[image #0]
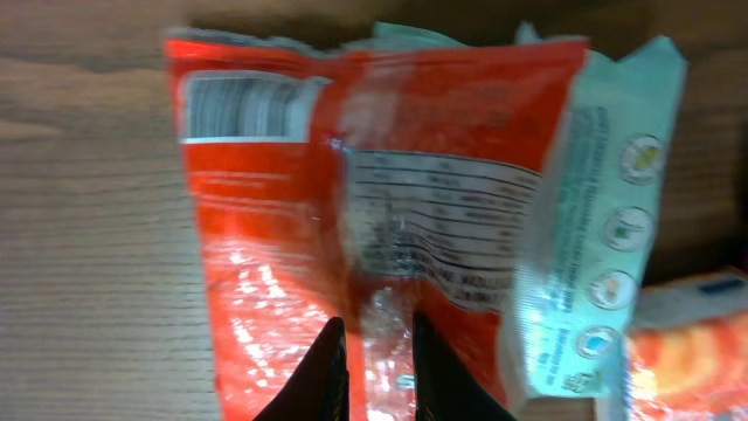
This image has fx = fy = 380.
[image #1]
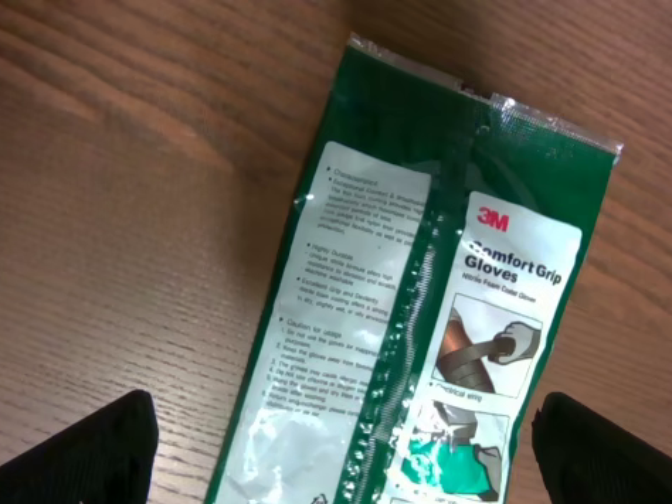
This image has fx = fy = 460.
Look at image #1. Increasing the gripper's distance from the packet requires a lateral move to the left.
